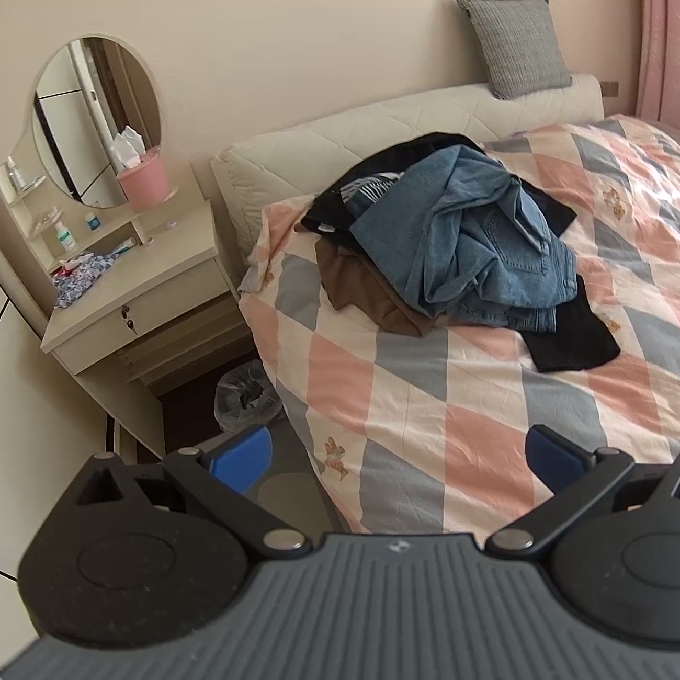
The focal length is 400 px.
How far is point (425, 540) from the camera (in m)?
0.063
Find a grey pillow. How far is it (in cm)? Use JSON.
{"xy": [515, 31], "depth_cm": 96.3}
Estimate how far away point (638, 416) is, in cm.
54.0
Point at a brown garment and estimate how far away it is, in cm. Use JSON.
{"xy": [352, 279], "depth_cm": 72.4}
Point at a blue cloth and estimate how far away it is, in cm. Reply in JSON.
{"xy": [457, 237], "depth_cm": 62.8}
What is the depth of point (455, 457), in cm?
52.7
